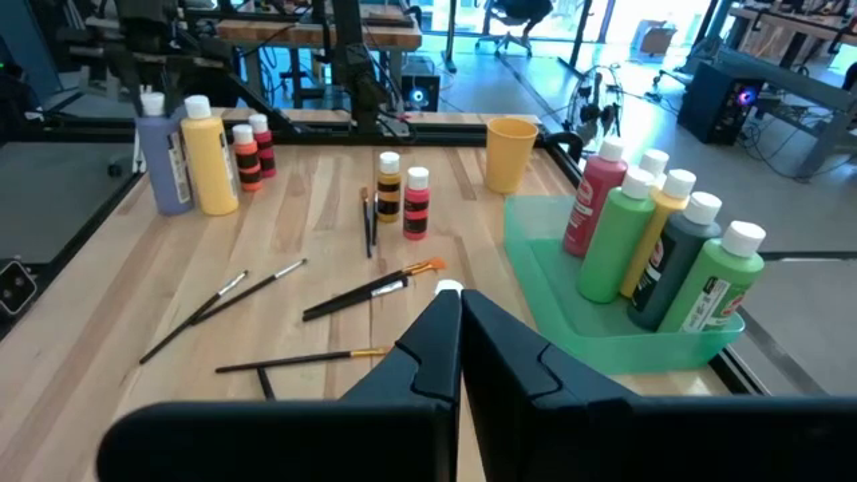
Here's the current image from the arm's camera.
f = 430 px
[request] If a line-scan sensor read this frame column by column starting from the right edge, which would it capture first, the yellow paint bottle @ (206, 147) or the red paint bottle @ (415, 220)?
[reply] the red paint bottle
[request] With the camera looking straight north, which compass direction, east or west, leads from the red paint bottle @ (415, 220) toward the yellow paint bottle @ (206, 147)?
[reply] west
